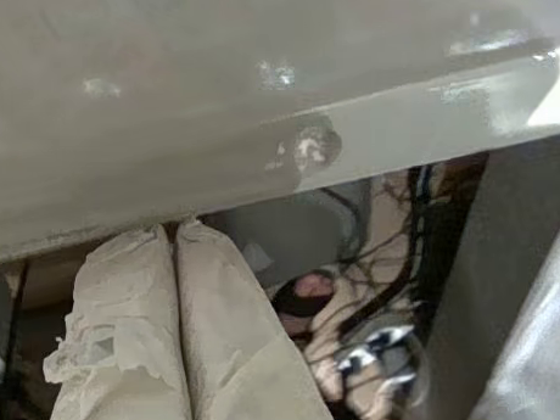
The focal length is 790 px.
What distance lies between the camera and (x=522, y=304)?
0.95 m

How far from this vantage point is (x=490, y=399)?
1.15 metres

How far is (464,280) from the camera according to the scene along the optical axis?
1201 mm

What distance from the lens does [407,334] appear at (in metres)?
1.56

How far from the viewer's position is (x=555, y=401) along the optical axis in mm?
982

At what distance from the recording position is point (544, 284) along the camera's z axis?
2.873 feet

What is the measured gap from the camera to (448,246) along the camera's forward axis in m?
1.30

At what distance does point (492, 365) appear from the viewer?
1101 mm
